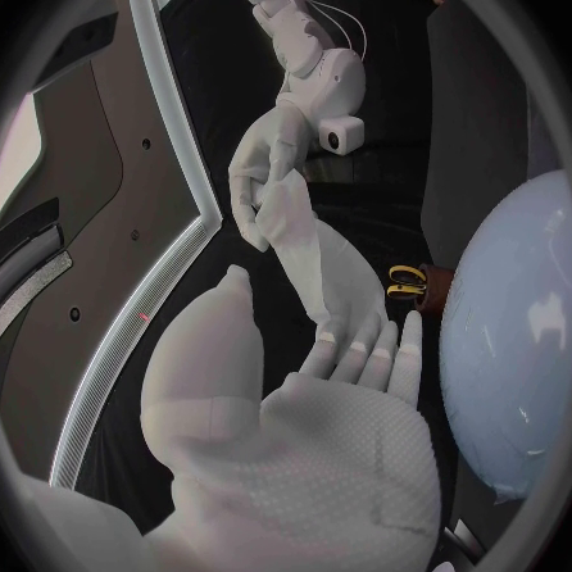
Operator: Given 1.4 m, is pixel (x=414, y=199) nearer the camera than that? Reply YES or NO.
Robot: YES.
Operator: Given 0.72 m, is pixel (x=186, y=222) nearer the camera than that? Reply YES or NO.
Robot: NO.
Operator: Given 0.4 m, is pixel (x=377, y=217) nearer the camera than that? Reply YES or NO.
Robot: NO.
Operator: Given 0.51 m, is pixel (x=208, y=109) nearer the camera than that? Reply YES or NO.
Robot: NO.
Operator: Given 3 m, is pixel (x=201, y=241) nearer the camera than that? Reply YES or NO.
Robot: YES.
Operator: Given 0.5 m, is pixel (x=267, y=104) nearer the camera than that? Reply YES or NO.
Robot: NO.
